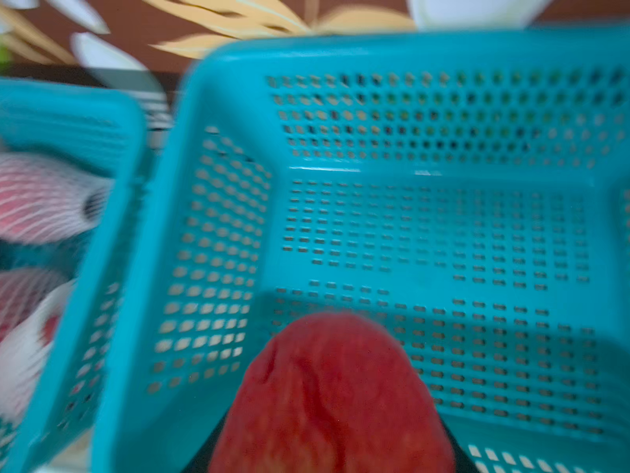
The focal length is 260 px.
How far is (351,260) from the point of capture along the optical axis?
0.23 m

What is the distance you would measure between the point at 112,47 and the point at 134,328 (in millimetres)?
219

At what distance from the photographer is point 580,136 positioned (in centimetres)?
17.8

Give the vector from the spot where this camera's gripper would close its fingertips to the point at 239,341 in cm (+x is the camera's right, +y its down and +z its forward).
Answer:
(-6.7, 3.1, 12.9)

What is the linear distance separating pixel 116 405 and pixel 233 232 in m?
0.12

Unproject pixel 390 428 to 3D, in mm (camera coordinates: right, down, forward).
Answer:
(19, 46, 67)

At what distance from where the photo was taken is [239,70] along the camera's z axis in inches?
7.22

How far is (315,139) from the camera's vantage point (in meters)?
0.23

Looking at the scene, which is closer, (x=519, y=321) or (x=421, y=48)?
(x=421, y=48)

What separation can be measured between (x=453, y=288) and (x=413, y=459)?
0.18 meters

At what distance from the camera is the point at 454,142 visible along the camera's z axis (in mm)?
210

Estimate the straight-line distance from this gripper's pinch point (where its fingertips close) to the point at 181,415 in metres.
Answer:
0.13

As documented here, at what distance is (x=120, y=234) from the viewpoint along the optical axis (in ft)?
0.57

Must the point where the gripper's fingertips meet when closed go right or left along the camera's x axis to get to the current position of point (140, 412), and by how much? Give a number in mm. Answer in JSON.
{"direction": "left", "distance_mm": 102}

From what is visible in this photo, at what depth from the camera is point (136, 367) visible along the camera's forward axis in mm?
151

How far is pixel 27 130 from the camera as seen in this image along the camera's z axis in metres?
0.25

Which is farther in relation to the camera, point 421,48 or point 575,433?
point 575,433

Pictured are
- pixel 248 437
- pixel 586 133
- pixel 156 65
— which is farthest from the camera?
pixel 156 65

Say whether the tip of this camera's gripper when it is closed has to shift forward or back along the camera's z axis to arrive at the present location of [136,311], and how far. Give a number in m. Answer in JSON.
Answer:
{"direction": "forward", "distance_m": 0.059}

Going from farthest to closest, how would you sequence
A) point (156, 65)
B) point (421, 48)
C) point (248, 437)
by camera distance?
point (156, 65)
point (421, 48)
point (248, 437)

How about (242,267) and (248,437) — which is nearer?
(248,437)

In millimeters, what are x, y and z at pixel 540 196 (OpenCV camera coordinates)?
(188, -31, 211)

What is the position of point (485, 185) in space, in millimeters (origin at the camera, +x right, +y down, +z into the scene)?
(148, -42, 222)

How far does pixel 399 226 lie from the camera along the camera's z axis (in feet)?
0.76

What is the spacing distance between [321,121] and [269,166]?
0.220 feet

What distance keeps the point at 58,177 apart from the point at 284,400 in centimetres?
31.6

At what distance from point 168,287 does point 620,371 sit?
12.24 inches
